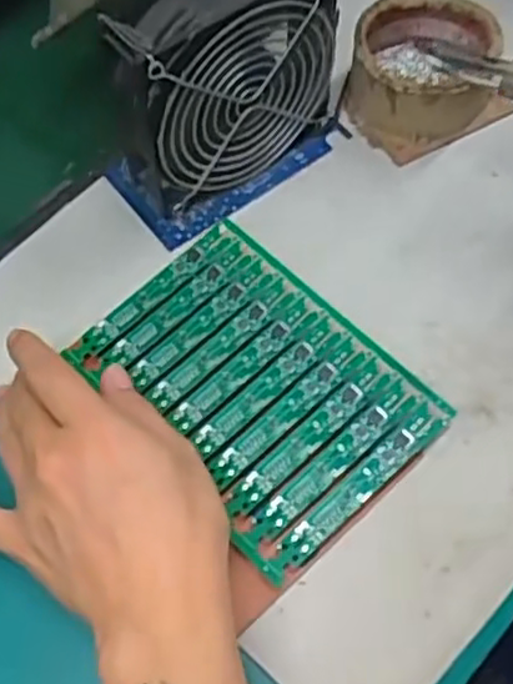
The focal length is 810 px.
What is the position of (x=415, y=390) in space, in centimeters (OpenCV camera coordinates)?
(7.8, 2.4, 40.8)

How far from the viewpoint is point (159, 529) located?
322mm

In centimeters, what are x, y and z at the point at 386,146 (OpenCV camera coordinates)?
(7.8, -11.9, 50.3)

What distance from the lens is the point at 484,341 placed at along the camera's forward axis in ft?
1.44

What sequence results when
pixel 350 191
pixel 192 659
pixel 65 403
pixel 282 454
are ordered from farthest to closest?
pixel 350 191 > pixel 282 454 > pixel 65 403 > pixel 192 659

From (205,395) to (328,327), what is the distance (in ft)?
0.24

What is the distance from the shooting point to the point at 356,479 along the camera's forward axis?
39.0cm

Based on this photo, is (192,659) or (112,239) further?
(112,239)

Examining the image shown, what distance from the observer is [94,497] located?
12.93 inches

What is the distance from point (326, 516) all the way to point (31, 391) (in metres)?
0.15

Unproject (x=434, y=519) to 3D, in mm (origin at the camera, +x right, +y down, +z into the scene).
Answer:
(83, 84, 388)

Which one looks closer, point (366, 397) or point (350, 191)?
point (366, 397)

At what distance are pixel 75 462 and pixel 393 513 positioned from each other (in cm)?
15.2

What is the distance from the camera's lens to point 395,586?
0.37 metres

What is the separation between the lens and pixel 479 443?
407mm

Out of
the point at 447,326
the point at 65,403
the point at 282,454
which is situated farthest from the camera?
the point at 447,326

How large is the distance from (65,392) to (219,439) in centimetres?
8.3

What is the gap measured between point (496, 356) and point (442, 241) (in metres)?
0.08

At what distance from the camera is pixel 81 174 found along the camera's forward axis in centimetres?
50.3

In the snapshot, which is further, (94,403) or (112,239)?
(112,239)

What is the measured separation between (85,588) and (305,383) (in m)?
0.15

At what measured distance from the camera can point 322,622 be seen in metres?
0.37

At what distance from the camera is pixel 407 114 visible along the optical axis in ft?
1.60
